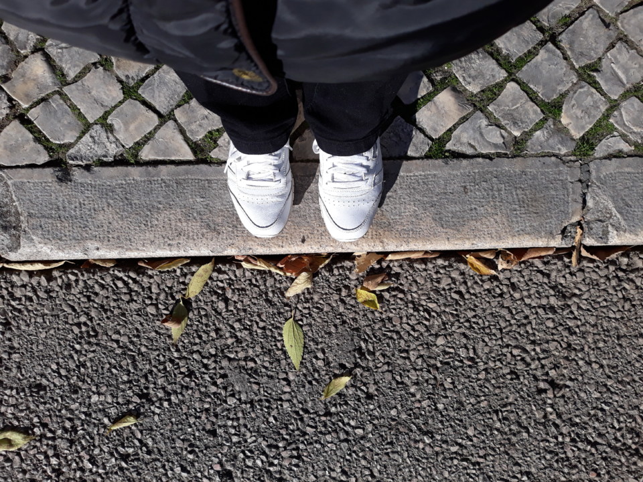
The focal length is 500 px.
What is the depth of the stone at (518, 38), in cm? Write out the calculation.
Edges: (502, 52), (536, 27)
True size ~ 7.8 cm
Size in the image = sqrt((536 - 502)**2 + (52 - 27)**2) = 42 px
Distance = focal length * true size / size in the image = 500 * 7.8 / 42 = 92.9 cm
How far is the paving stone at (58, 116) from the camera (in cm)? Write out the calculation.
Edges: (41, 103), (74, 141)
True size ~ 8.5 cm
Size in the image = sqrt((74 - 41)**2 + (141 - 103)**2) = 50 px
Distance = focal length * true size / size in the image = 500 * 8.5 / 50 = 85.0 cm
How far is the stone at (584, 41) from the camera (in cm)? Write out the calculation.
Edges: (574, 64), (614, 28)
True size ~ 9.3 cm
Size in the image = sqrt((614 - 574)**2 + (64 - 28)**2) = 54 px
Distance = focal length * true size / size in the image = 500 * 9.3 / 54 = 86.1 cm
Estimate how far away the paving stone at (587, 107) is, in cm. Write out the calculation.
Edges: (598, 92), (565, 126)
True size ~ 8.8 cm
Size in the image = sqrt((598 - 565)**2 + (126 - 92)**2) = 47 px
Distance = focal length * true size / size in the image = 500 * 8.8 / 47 = 93.6 cm
